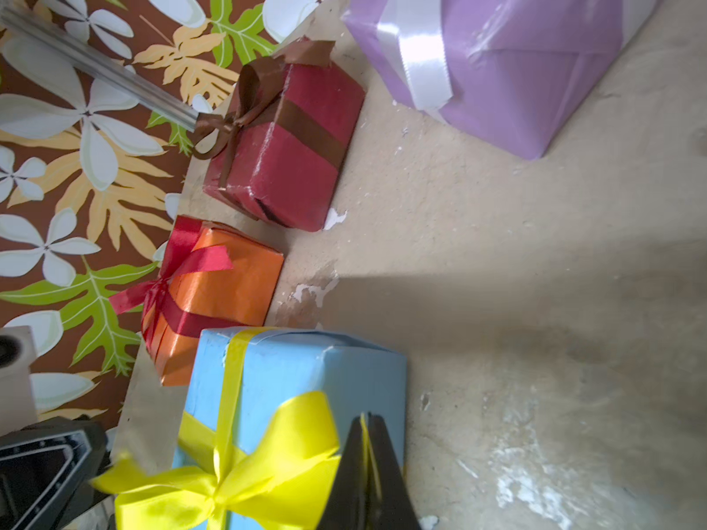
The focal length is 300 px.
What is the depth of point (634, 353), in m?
0.122
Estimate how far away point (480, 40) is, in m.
0.114
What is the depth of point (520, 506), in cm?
13.5
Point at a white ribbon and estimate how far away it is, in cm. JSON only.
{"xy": [409, 23], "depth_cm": 13.4}
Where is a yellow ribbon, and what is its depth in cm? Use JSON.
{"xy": [221, 484], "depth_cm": 15.0}
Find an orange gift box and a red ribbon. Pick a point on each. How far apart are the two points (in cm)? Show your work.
Orange gift box: at (212, 288), depth ≈ 26.9 cm
Red ribbon: at (185, 260), depth ≈ 27.4 cm
Gap in the image plane ≈ 3.6 cm
Depth gap = 27.4 - 26.9 = 0.5 cm
Total distance = √(gap in the image plane² + depth gap²) = √(3.6² + 0.5²) = 3.6 cm
